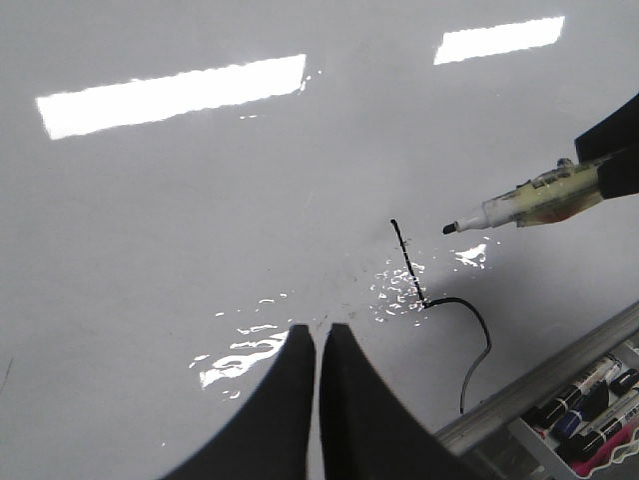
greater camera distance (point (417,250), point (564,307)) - point (564,307)
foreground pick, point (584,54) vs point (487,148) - point (487,148)
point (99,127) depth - 10.1 inches
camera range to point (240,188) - 11.1 inches
